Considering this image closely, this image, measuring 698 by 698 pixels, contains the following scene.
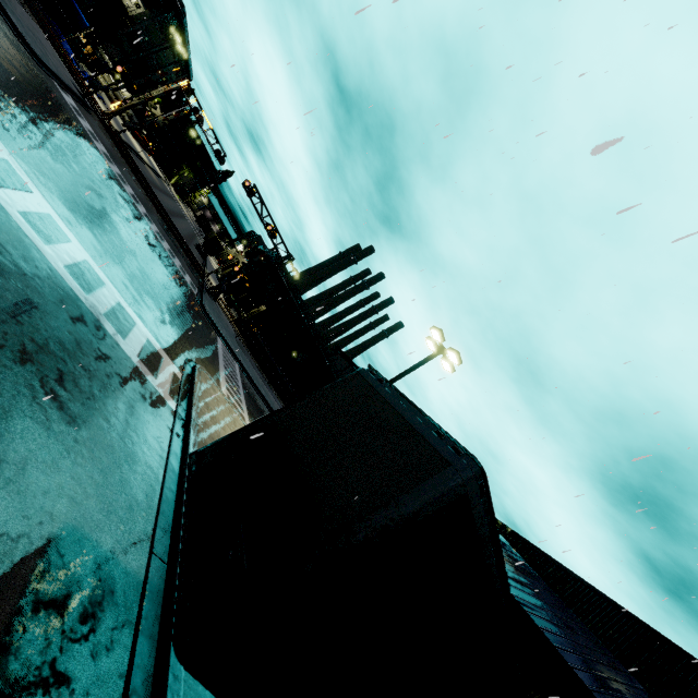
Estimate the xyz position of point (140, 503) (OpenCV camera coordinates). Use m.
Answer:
(-3.81, 2.81, 6.36)

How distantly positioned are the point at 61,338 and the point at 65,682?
5.64 m

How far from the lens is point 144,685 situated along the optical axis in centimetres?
433

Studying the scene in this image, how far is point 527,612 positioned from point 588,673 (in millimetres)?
1745

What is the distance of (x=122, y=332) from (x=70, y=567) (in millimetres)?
7031

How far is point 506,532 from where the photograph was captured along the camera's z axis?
57.5 ft

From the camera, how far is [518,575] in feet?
42.4

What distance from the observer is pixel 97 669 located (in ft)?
13.1

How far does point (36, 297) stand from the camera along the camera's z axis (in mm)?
6879

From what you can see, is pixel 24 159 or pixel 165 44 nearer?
pixel 24 159

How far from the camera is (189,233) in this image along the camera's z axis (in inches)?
2240

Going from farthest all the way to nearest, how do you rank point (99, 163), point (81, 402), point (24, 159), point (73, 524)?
point (99, 163)
point (24, 159)
point (81, 402)
point (73, 524)

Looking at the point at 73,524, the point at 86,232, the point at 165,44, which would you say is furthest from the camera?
the point at 165,44

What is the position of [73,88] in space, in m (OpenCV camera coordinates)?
(-19.23, -18.17, 24.38)

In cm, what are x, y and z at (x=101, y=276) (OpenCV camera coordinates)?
(-760, -223, 1073)

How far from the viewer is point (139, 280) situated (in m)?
14.3

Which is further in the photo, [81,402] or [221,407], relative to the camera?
[221,407]

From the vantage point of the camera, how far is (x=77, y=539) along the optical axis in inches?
185

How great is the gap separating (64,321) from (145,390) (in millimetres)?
2552

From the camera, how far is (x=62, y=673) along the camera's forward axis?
3.62 meters

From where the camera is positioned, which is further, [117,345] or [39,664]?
[117,345]

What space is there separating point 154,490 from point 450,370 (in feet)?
43.0

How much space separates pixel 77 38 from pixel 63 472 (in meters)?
58.0
